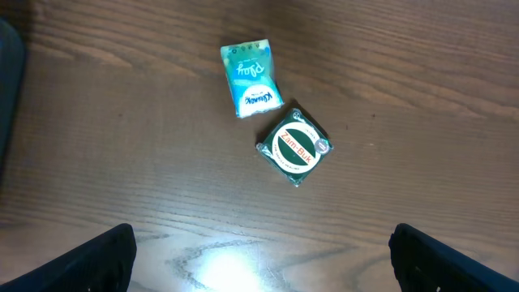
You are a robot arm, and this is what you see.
How far is the teal tissue pack displaced vertically from the end effector's aim, in the end effector frame?
[A] down 32 millimetres [B] up 32 millimetres
Answer:
B
How far the fingers are from the green Zam-Buk tin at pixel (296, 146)?
[A] 126 millimetres [B] 202 millimetres
Answer:
B
The gripper needs to line up with the teal tissue pack; what side-to-side move does that take? No need to be exact.
Answer:
Left 15 millimetres
How far does the TCP still need to travel forward to reach the level of the teal tissue pack?
[A] 431 millimetres [B] 107 millimetres [C] 53 millimetres [D] 214 millimetres
Answer:
D
